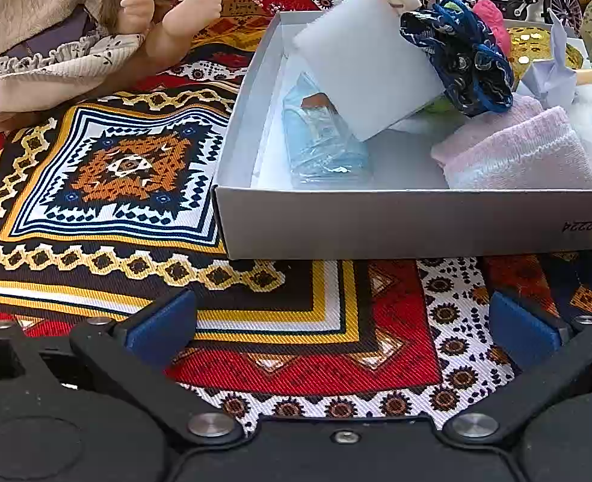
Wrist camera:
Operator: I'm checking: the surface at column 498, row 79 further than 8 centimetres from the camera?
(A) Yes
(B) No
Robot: (A) Yes
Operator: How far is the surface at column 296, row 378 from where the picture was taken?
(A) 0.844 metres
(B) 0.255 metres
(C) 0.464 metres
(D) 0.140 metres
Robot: (D) 0.140 metres
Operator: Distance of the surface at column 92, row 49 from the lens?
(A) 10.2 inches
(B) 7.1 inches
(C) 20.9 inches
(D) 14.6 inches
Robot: (A) 10.2 inches
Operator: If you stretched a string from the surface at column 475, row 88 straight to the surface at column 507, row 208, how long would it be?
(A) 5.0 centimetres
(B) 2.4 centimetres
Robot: (A) 5.0 centimetres
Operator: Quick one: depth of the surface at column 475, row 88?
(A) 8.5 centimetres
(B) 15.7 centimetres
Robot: (B) 15.7 centimetres
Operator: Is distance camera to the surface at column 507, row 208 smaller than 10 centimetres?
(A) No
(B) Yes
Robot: (A) No
